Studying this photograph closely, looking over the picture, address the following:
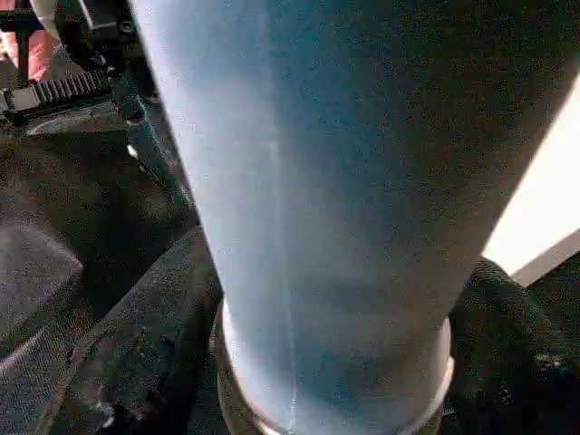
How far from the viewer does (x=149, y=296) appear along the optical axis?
7.3 centimetres

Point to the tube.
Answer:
(317,181)

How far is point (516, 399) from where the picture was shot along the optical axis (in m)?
0.062

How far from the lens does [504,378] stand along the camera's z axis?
0.065 m

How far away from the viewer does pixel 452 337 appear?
7.6 cm
